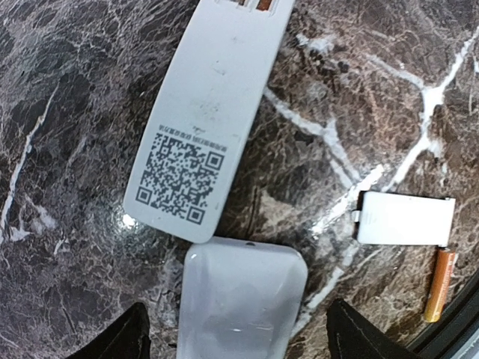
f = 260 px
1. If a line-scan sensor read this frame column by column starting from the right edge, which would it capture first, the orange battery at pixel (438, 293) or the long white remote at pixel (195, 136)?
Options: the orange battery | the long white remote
the orange battery
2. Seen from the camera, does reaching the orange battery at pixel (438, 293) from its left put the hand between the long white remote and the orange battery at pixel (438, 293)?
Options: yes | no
yes
